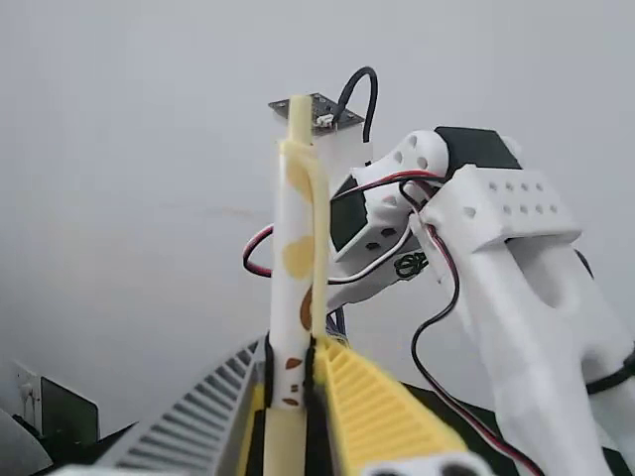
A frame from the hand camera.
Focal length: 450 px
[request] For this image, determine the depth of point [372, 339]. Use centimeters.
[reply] Approximately 66.5 cm.
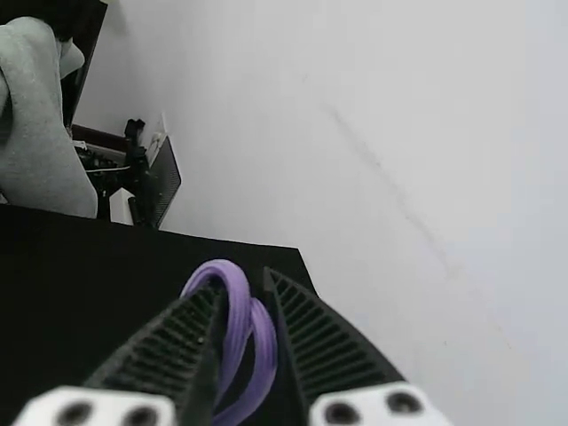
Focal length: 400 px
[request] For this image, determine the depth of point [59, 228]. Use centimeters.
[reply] Approximately 51.2 cm.
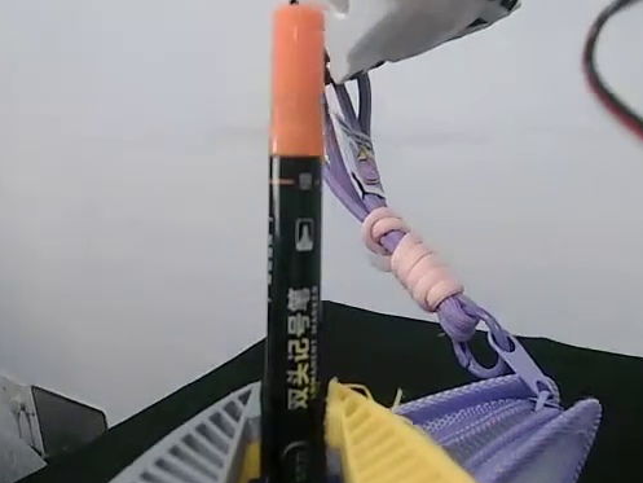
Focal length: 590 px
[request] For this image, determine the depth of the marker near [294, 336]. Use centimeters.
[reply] Approximately 11.9 cm.
